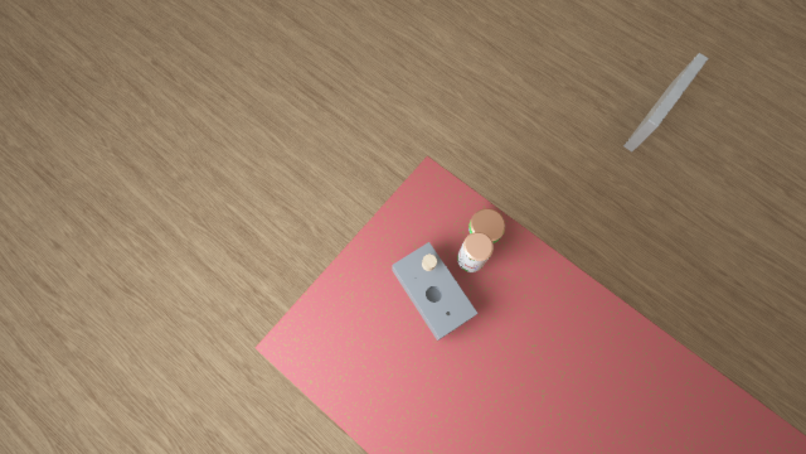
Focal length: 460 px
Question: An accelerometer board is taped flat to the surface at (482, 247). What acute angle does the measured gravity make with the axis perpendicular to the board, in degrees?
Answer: 1

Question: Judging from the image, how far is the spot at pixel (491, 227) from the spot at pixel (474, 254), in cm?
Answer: 14

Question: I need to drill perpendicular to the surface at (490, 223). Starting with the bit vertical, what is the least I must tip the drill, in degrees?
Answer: 0

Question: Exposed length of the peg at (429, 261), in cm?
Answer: 3

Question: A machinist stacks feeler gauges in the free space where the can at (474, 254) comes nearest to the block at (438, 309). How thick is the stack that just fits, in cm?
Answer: 4

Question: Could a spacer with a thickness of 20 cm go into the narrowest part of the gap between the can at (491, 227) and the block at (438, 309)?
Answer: No

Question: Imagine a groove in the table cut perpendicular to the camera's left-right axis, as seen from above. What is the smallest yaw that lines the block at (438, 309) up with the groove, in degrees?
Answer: 33

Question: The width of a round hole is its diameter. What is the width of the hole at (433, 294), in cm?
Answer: 4

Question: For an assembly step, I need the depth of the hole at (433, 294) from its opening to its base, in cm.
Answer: 2

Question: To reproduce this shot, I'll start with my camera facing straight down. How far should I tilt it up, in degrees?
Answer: 18

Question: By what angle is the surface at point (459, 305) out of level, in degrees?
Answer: 0

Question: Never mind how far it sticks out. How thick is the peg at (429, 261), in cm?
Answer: 3

